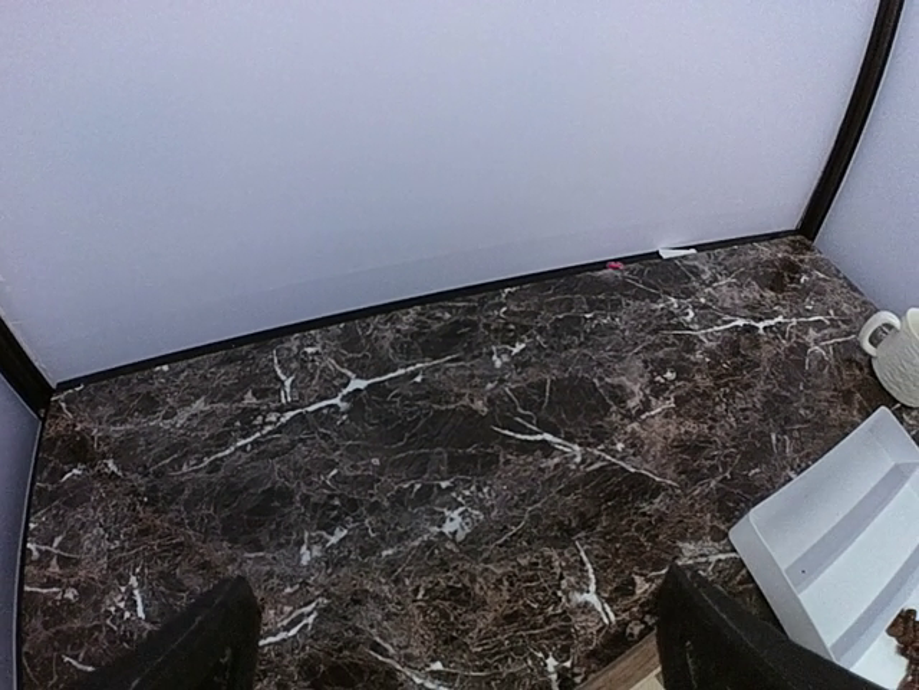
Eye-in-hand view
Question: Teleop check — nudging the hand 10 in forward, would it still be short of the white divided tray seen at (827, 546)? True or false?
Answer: False.

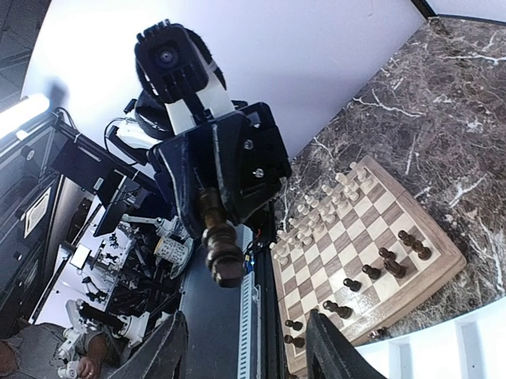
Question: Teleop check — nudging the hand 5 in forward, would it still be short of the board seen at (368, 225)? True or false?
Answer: True.

